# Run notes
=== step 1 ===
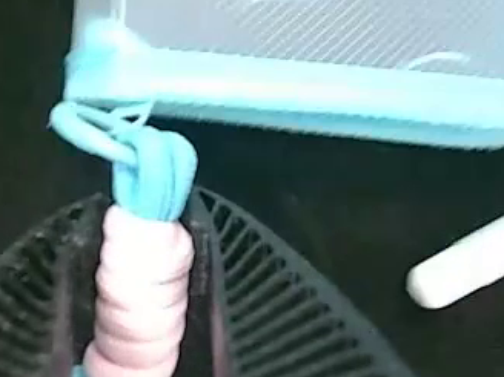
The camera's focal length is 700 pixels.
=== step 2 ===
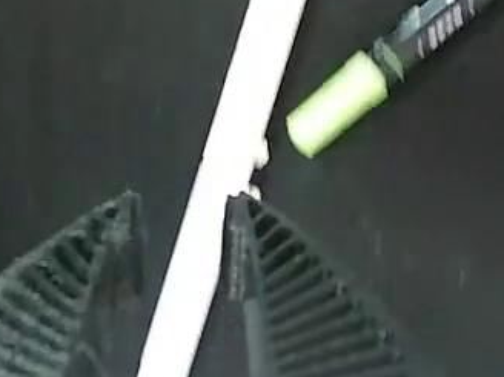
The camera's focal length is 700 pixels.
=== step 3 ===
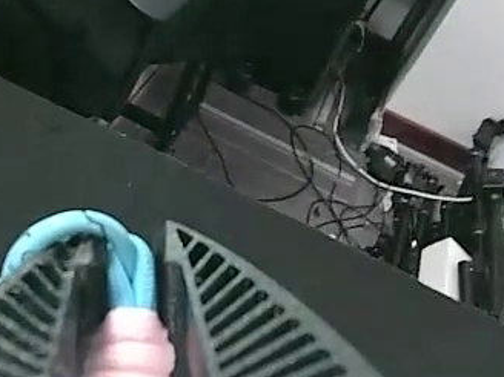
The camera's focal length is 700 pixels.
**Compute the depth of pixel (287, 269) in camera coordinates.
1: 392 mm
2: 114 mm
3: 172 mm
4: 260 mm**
1

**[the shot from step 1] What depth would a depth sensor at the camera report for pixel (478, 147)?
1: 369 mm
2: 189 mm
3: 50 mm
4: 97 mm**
2

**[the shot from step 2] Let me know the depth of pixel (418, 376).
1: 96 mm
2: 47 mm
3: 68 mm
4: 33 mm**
1

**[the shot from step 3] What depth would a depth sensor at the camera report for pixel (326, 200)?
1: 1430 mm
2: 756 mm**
1

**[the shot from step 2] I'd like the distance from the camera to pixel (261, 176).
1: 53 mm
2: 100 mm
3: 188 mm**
3

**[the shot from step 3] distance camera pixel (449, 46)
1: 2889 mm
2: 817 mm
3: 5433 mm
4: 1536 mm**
4

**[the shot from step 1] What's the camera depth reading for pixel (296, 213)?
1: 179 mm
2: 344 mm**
1

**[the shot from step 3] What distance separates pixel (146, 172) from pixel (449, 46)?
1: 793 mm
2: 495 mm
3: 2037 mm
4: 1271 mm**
4

